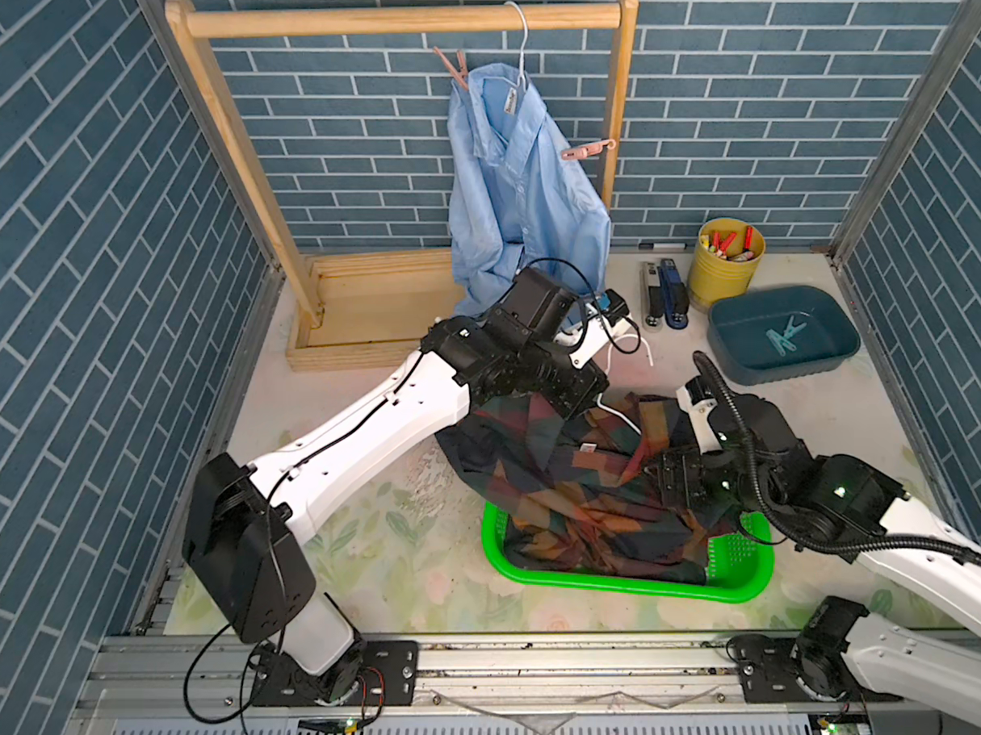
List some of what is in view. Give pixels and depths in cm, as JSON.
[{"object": "white wire hanger blue shirt", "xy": [523, 82], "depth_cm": 77.8}, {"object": "teal clothespin right shoulder", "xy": [782, 343], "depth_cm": 107.7}, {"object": "wooden clothes rack", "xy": [352, 308], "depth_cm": 113.6}, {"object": "blue black stapler", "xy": [675, 293], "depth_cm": 110.9}, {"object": "teal plastic tub", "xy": [756, 336], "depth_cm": 110.0}, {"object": "red clothespins in bucket", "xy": [714, 241], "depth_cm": 107.0}]
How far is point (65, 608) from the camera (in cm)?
71.0
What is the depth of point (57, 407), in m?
0.703
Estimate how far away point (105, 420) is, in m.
0.782
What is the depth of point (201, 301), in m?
1.007
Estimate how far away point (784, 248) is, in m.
1.256
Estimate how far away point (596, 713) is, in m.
0.728
